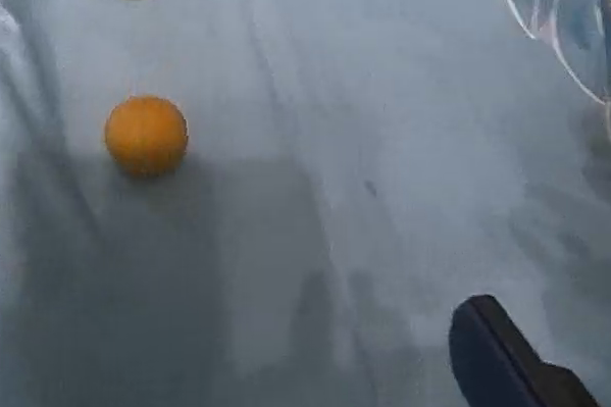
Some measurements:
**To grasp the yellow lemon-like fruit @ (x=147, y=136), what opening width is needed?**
Approximately 26 mm

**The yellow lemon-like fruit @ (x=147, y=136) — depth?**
Approximately 193 mm

